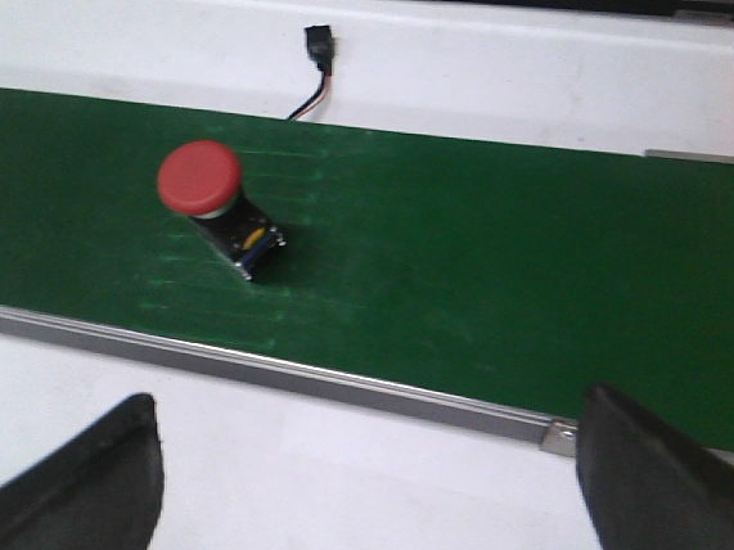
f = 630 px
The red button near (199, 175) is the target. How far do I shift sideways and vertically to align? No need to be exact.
left: 7cm, up: 1cm
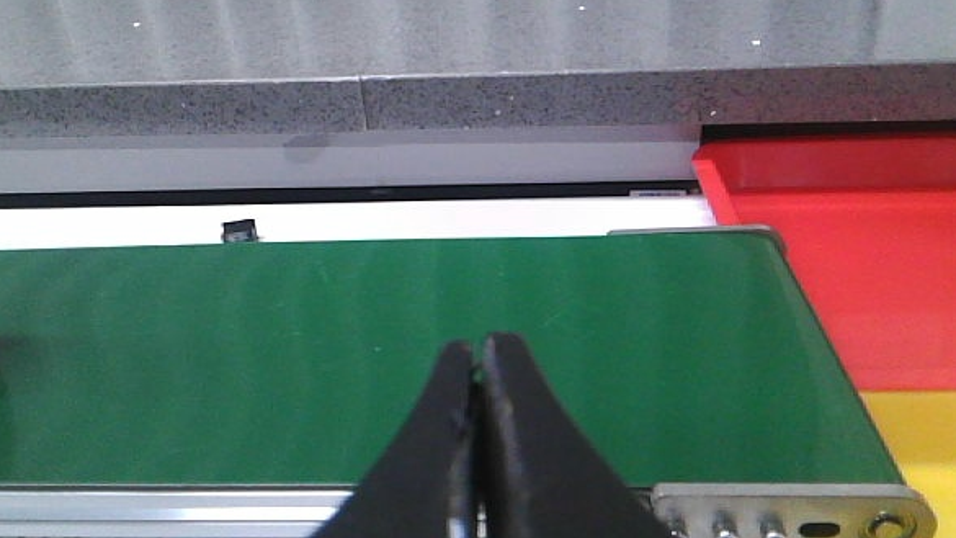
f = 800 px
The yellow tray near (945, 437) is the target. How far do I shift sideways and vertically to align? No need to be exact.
right: 18cm, down: 14cm
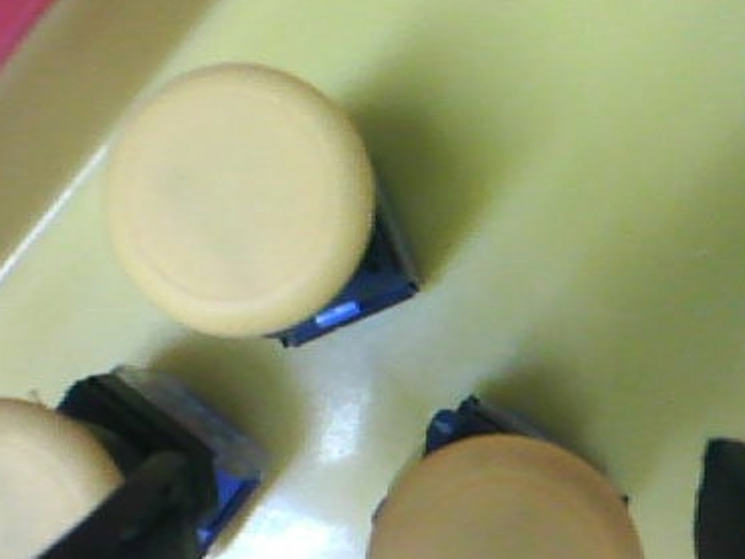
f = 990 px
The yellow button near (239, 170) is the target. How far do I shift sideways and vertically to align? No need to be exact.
left: 3cm, up: 3cm
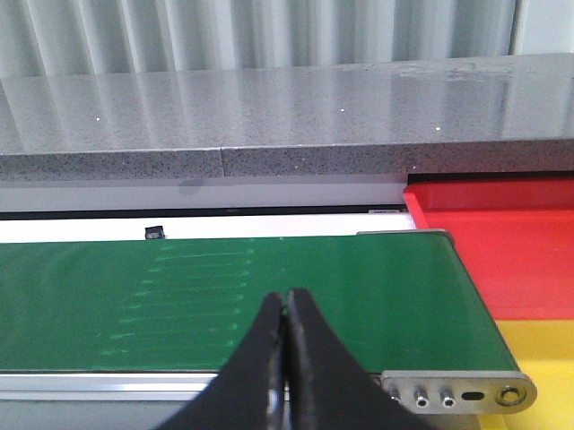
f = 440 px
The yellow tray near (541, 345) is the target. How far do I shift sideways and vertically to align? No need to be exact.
right: 18cm, down: 14cm
